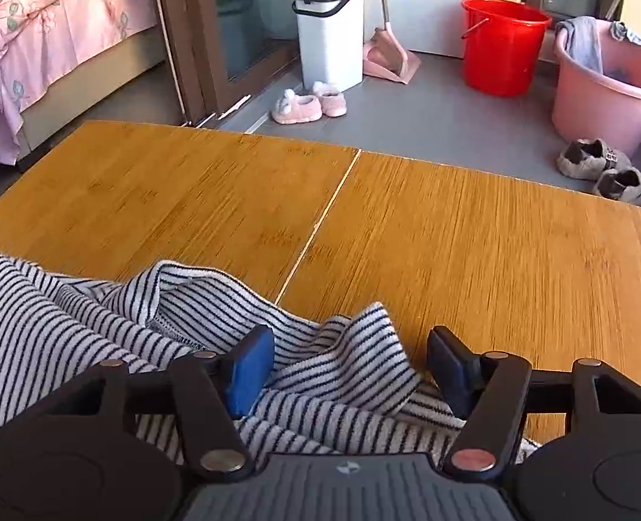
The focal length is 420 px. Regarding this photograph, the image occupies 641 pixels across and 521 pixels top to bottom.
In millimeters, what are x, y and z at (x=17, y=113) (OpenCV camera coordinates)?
(-992, -453, 1050)

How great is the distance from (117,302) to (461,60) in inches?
71.30

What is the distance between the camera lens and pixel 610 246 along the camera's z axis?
191mm

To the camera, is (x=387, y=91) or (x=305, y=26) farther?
(x=387, y=91)

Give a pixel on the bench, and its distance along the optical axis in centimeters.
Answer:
[457, 220], 21.4 centimeters

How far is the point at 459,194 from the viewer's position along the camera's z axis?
8.94 inches

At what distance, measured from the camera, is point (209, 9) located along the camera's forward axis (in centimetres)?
101.9

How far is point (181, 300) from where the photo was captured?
14.7cm

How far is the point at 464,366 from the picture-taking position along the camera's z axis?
0.313 feet

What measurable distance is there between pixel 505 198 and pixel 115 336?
205 mm

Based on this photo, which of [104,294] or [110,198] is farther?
[110,198]

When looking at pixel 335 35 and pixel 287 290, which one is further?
pixel 335 35

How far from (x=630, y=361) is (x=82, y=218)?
312 mm

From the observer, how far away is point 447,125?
4.042ft

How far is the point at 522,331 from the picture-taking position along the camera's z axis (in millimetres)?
165

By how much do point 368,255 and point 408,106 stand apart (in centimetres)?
126.3

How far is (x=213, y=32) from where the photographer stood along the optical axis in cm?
107.4

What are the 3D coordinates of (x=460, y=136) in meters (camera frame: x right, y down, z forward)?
(0.420, -0.370, 1.188)
